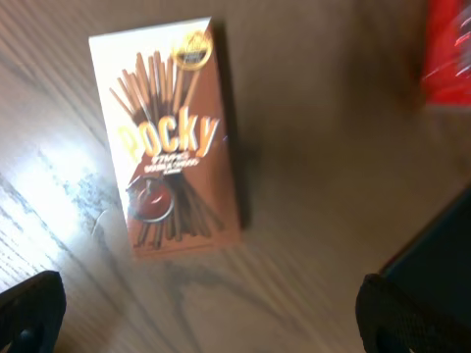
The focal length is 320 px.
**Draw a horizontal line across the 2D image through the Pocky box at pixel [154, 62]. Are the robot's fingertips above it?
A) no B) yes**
A

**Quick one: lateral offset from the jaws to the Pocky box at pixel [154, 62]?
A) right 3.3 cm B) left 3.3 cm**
B

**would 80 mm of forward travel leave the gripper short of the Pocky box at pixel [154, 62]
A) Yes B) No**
A

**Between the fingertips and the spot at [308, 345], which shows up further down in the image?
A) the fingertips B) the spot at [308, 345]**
B

